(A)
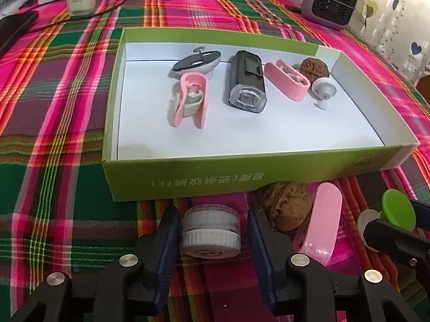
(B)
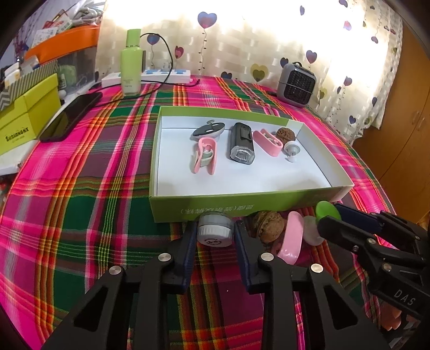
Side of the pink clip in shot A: right.
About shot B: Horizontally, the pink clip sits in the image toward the right.
